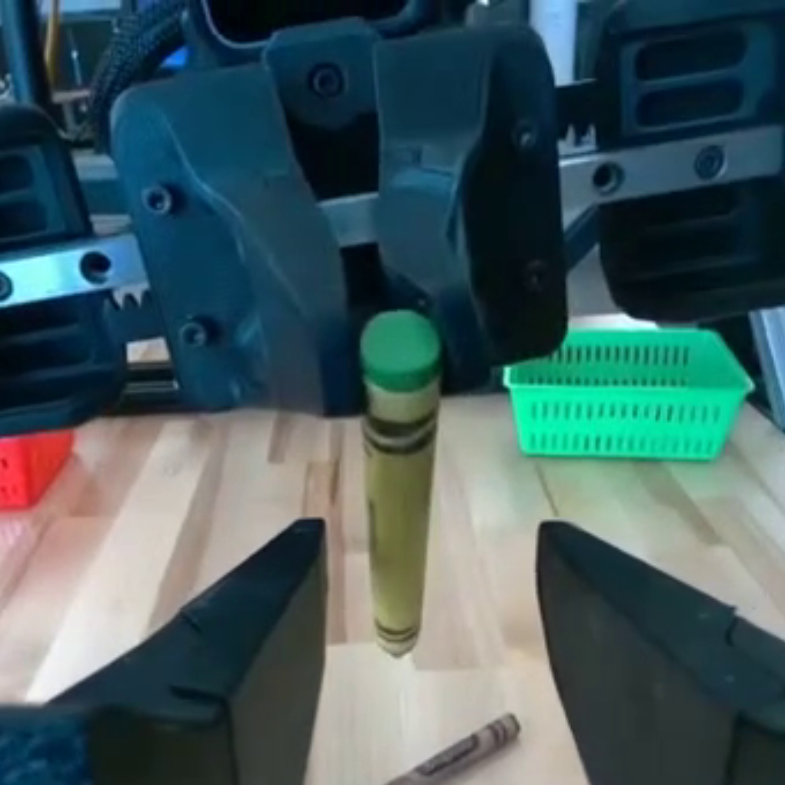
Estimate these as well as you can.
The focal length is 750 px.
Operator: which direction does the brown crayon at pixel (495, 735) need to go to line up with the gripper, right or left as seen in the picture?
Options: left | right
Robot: left
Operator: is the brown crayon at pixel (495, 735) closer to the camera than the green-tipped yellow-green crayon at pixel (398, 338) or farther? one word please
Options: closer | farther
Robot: farther
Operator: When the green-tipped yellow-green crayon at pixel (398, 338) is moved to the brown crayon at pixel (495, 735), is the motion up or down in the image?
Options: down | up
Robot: down
